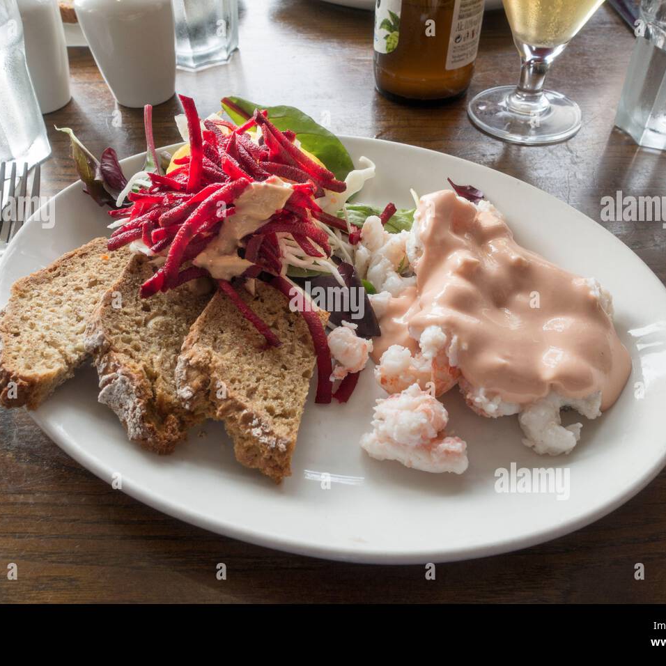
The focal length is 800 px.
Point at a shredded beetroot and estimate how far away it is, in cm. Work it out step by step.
Location: (214, 198)
Edges: (145, 109), (354, 380)
Apparent size = √((354 − 145)² + (380 − 109)²) = 342 px
True size ≈ 15.8 cm
Distance from the camera = focal length × true size / apparent size = 800 × 15.8 / 342 = 37.0 cm
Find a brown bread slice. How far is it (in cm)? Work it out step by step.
Location: (145, 354)
Edges: (141, 255), (148, 448)
Apparent size = √((148 − 141)² + (448 − 255)²) = 193 px
True size ≈ 8.1 cm
Distance from the camera = focal length × true size / apparent size = 800 × 8.1 / 193 = 33.6 cm
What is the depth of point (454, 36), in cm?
48.4
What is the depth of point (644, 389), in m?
0.33
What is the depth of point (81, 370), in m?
0.34
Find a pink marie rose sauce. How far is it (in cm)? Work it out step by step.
Location: (504, 312)
Edges: (423, 253), (620, 391)
Apparent size = √((620 − 423)² + (391 − 253)²) = 241 px
True size ≈ 10.3 cm
Distance from the camera = focal length × true size / apparent size = 800 × 10.3 / 241 = 34.2 cm
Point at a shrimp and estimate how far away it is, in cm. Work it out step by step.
Location: (414, 433)
Edges: (374, 410), (467, 463)
Apparent size = √((467 − 374)² + (463 − 410)²) = 107 px
True size ≈ 4.2 cm
Distance from the camera = focal length × true size / apparent size = 800 × 4.2 / 107 = 31.4 cm
